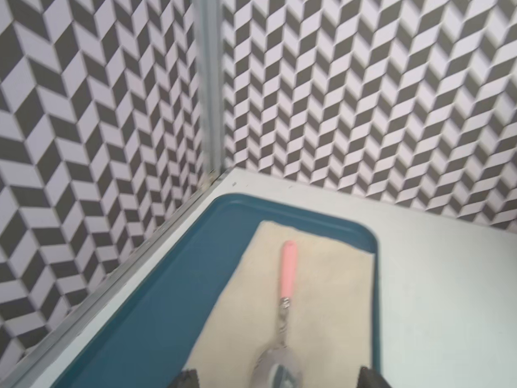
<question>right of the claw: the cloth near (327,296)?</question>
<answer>Yes.</answer>
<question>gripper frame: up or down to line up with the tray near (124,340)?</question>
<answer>Down.</answer>
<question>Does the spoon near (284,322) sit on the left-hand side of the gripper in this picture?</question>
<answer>No.</answer>
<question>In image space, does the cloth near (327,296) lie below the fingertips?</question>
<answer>No.</answer>
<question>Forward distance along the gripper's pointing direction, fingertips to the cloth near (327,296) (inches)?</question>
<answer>Roughly 5.8 inches.</answer>
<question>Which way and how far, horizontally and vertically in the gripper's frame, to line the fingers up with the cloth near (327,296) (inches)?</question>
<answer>2.4 inches to the right / 4.0 inches down.</answer>
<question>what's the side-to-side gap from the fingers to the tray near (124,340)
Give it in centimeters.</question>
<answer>12.9 centimeters to the left.</answer>
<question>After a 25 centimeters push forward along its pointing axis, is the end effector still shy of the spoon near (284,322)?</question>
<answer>No.</answer>
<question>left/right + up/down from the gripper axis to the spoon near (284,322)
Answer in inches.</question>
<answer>0.7 inches to the right / 4.1 inches down.</answer>
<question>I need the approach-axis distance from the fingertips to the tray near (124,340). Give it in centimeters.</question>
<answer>Roughly 12.0 centimeters.</answer>
